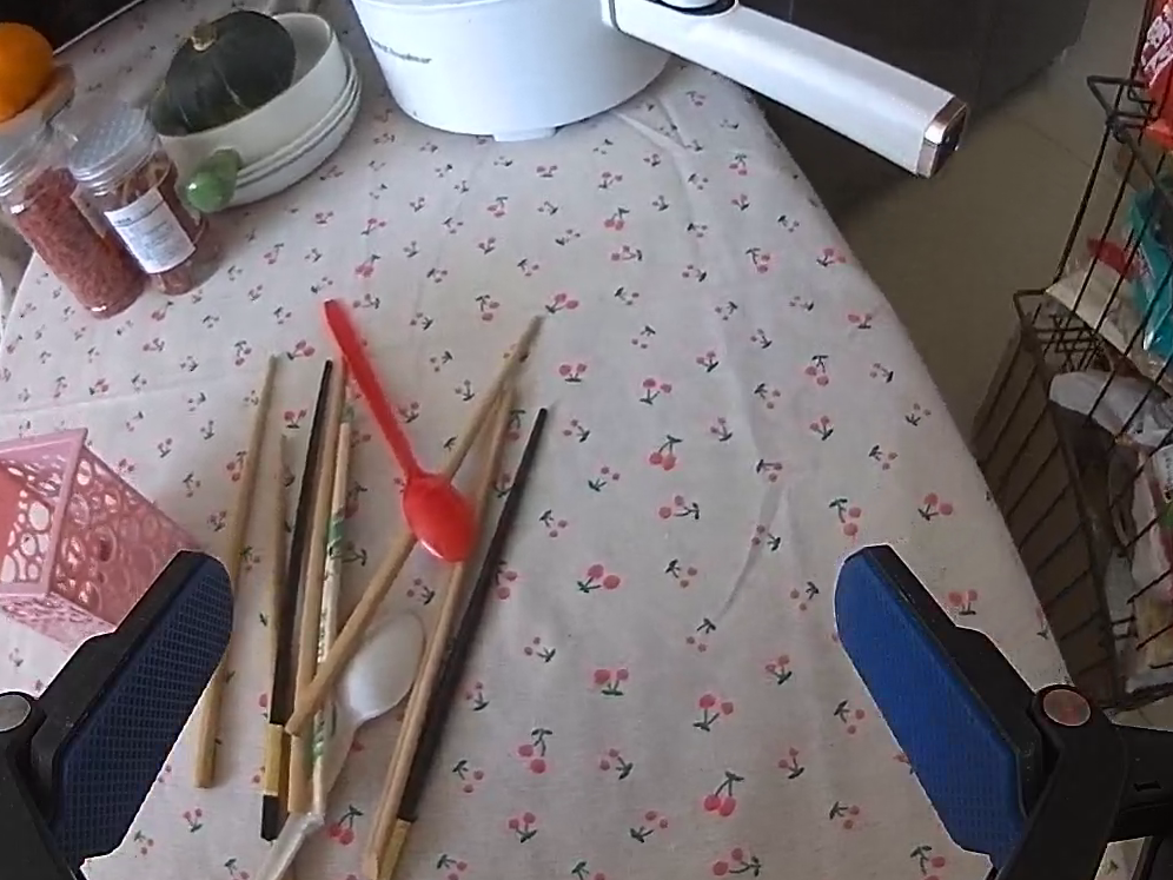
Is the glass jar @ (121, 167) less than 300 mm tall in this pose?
Yes.

